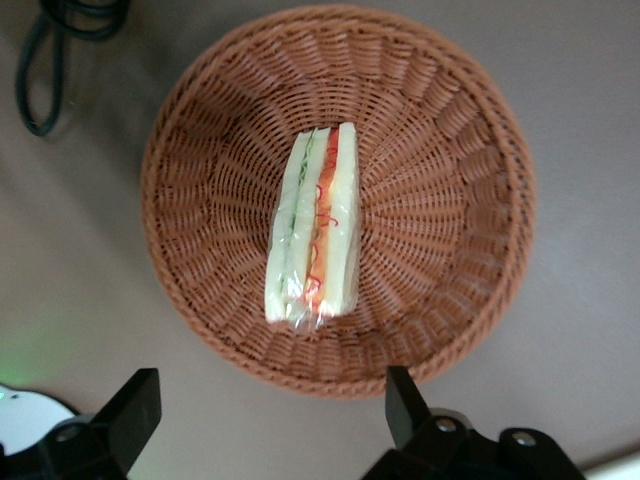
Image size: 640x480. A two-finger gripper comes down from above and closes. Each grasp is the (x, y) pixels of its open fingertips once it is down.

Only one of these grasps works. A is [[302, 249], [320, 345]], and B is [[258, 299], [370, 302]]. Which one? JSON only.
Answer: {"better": "B", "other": "slips"}

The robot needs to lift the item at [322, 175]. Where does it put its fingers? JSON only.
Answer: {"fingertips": [[255, 251], [362, 288]]}

